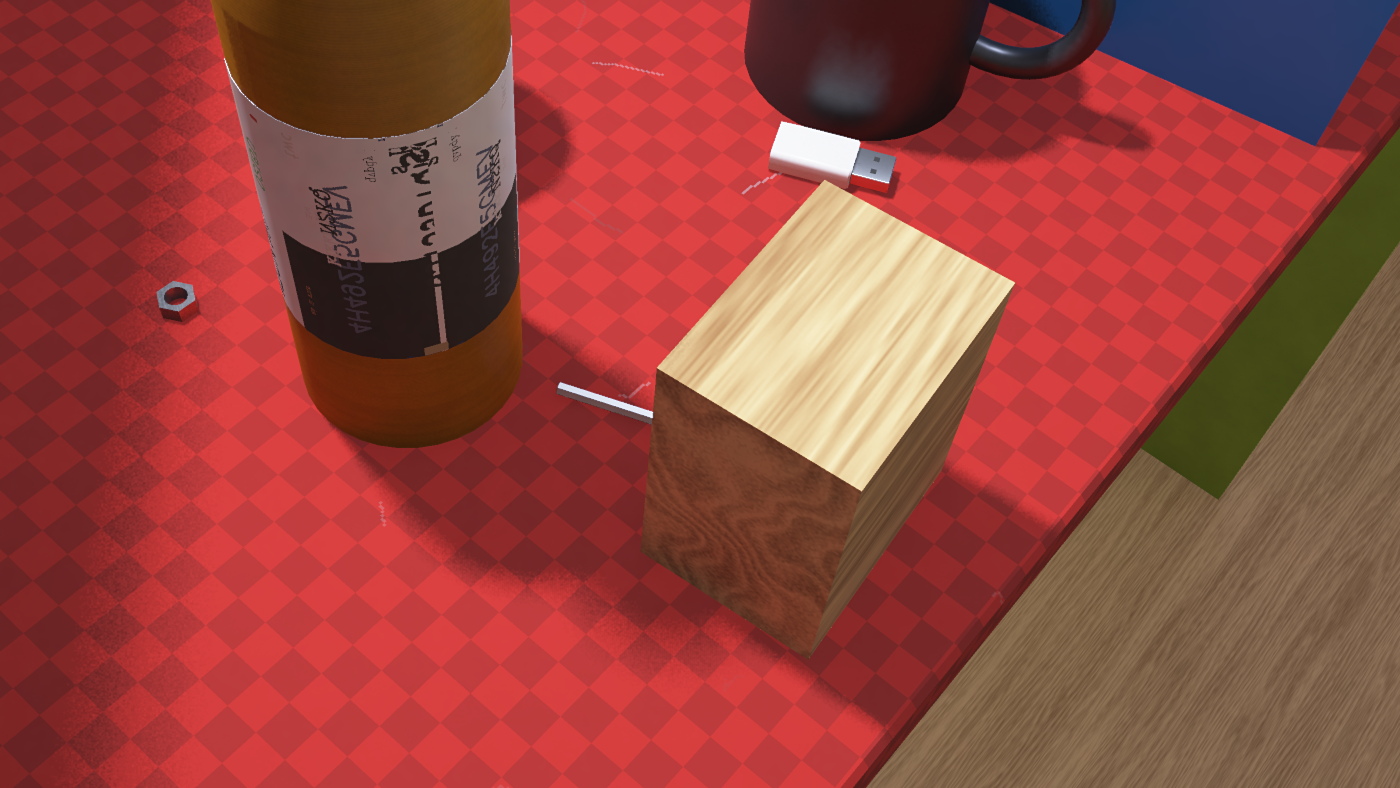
which nearer the block at (813, 412) vs the nut at (174, 294): The block
more distant: the surface at (731, 470) or the surface at (751, 21): The surface at (751, 21)
closest to lens, the surface at (37, 36) or the surface at (759, 452): The surface at (759, 452)
the surface at (37, 36) → the block at (813, 412) length: 31 cm
